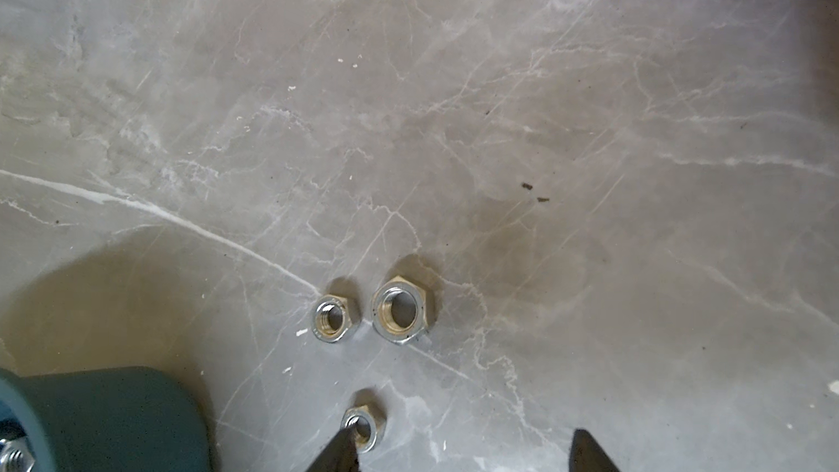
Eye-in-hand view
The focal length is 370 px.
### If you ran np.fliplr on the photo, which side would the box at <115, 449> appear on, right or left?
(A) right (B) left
A

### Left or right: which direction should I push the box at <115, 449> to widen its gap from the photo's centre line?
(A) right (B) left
B

